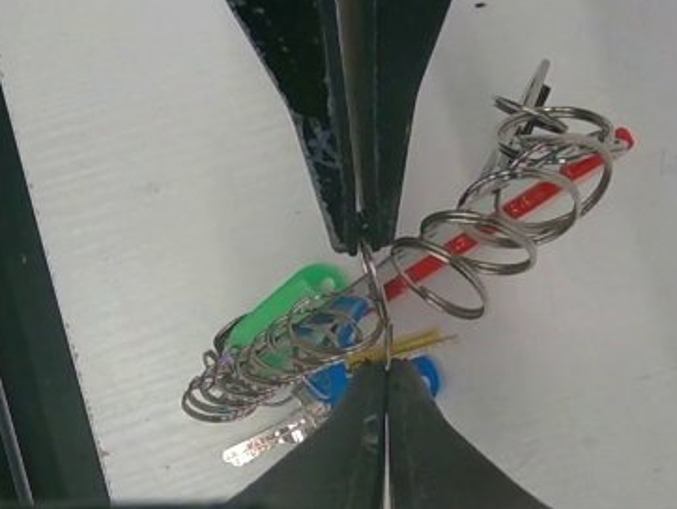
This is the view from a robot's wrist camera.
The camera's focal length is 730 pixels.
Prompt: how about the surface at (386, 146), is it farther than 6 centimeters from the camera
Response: yes

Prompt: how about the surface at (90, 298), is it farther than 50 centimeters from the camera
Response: no

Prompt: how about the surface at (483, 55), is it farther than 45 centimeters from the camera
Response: no

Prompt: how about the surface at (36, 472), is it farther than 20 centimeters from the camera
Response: yes

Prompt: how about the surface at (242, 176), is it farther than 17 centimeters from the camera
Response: yes

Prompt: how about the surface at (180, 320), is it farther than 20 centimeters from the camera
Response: yes

